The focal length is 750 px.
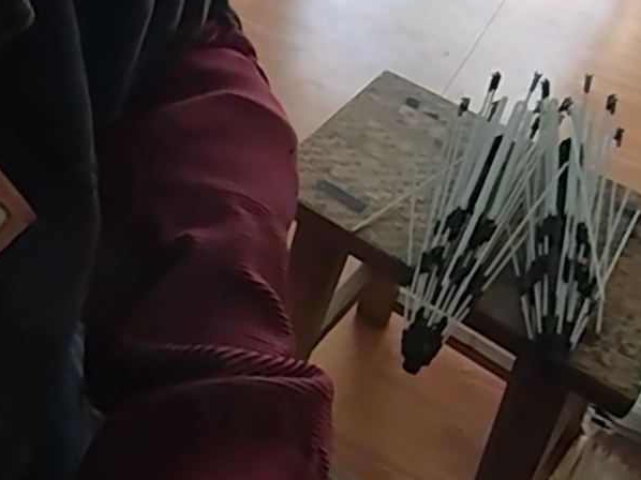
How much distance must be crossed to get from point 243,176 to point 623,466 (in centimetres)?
101.3

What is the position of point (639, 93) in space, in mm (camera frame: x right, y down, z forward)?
(708, -326, 1655)

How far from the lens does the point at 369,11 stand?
187.6 cm

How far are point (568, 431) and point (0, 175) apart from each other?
41.15 inches

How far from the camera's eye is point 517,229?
680 mm

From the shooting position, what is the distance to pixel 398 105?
803 millimetres

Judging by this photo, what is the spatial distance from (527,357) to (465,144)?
24.2 cm

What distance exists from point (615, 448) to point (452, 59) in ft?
3.347

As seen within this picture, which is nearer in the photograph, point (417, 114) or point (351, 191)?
point (351, 191)

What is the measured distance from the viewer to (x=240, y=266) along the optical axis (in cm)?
24.8

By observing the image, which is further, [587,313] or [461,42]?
[461,42]

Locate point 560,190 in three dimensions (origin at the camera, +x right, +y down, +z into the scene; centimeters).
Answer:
(21.3, -4.5, 66.7)

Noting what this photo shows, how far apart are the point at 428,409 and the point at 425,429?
3.0cm

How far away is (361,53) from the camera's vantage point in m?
1.725

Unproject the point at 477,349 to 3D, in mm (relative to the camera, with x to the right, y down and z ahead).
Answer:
(231, 160, 1109)

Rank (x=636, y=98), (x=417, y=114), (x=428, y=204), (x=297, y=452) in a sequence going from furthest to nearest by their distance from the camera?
(x=636, y=98) → (x=417, y=114) → (x=428, y=204) → (x=297, y=452)

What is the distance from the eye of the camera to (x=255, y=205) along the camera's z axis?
0.871 feet

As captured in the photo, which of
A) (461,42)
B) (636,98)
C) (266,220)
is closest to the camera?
(266,220)

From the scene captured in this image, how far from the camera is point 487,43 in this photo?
1.797 meters

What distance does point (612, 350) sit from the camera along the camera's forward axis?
0.619 metres

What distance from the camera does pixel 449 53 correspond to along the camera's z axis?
182.3 centimetres

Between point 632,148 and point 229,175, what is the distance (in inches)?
60.54

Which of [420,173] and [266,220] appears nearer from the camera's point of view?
[266,220]
